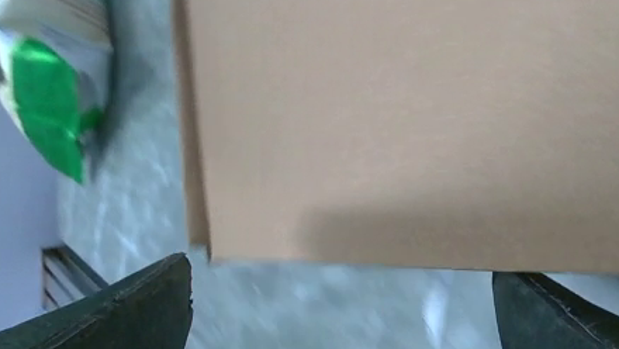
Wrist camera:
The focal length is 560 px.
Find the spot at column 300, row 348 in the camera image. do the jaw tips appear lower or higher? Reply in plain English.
The jaw tips are higher in the camera image.
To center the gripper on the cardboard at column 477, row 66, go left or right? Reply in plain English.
Right!
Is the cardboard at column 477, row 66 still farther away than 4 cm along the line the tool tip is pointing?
No
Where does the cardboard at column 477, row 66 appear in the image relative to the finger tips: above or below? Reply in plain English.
The cardboard at column 477, row 66 appears above the finger tips in the image.
